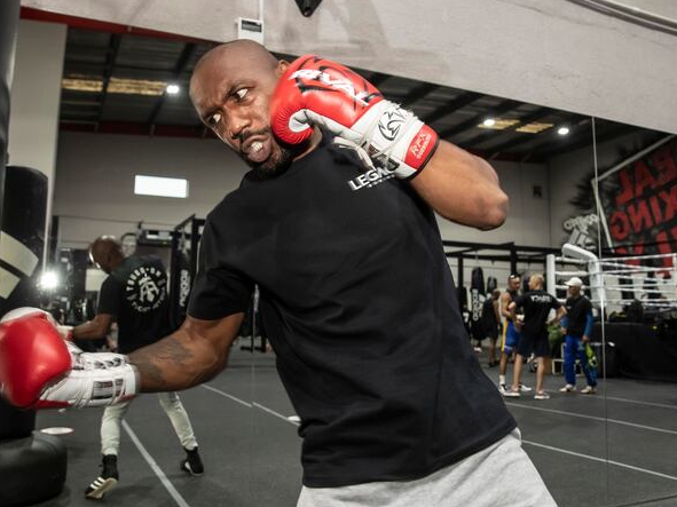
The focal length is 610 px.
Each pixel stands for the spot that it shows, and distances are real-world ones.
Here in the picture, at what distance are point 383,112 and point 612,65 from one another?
3.40m

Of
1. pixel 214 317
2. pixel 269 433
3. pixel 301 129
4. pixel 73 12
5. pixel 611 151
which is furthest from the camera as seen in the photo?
pixel 611 151

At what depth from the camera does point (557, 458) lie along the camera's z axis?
3517 mm

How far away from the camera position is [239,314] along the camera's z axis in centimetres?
129

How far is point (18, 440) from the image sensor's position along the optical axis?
2.93 m

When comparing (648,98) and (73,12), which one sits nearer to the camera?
(73,12)

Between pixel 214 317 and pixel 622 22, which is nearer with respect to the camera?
pixel 214 317

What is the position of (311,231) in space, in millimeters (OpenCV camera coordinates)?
(-51, -40, 1118)

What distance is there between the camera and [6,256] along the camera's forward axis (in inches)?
109

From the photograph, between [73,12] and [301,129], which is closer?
[301,129]

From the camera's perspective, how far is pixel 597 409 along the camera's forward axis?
11.9ft

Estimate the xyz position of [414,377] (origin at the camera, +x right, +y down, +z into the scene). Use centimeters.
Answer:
(13, 21, 103)

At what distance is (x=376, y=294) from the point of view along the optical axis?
3.50 ft

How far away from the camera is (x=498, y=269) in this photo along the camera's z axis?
3.10m

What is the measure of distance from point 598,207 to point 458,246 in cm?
132

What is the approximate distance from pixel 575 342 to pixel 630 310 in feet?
2.62

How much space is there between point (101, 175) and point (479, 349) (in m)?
1.87

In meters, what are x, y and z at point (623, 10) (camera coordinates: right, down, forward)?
(1.79, -1.52, 3.83)

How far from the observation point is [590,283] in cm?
364

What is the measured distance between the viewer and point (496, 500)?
41.4 inches

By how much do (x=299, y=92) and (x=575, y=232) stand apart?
2.89 meters

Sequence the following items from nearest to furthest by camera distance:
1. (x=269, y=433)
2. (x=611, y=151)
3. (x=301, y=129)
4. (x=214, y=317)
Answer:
1. (x=301, y=129)
2. (x=214, y=317)
3. (x=269, y=433)
4. (x=611, y=151)

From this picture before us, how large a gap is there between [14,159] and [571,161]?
2.91 metres
